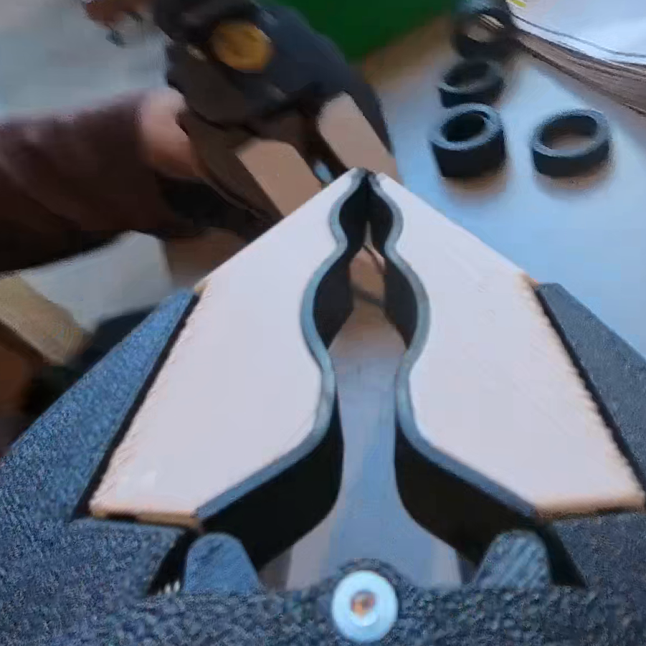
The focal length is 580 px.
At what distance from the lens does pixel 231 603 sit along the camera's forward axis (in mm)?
57

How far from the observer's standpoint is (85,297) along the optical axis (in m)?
1.609

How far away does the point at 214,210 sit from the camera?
1.250 ft

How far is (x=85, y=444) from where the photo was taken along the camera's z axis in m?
0.076

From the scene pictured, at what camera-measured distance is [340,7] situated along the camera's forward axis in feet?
1.336

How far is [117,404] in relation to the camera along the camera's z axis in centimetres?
8.0

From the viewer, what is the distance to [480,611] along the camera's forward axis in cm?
5.5

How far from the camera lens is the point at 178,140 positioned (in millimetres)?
321
